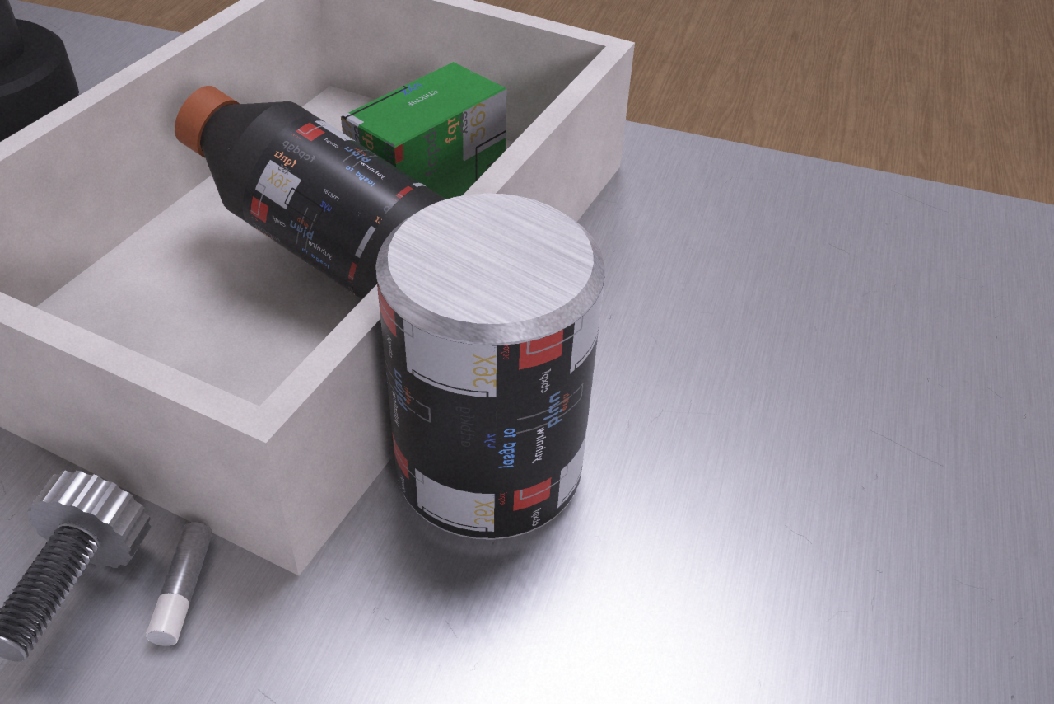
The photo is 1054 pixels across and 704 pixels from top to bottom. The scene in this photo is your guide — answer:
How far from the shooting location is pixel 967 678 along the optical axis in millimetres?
326

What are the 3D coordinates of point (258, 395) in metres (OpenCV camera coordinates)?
(-0.113, 0.018, 0.403)

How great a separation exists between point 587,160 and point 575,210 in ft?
0.087

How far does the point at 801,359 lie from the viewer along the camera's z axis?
434mm

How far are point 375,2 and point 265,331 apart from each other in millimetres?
214

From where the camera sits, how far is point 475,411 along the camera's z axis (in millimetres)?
304

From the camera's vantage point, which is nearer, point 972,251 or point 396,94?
point 396,94

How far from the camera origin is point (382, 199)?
40.0 cm

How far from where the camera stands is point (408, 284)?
29.4 cm

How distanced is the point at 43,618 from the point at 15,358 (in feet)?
0.306

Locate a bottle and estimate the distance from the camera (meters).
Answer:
(301,182), 0.402 meters

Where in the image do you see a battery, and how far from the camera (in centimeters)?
(179, 584), 33.0 centimeters

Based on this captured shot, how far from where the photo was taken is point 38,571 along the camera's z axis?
31.4 centimetres

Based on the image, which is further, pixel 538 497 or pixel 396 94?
pixel 396 94

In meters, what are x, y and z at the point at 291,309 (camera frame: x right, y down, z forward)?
(-0.109, -0.020, 0.441)

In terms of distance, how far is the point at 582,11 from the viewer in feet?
7.639

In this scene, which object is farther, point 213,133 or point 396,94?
point 396,94

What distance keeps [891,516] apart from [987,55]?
222.1 cm

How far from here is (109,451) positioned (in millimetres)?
354
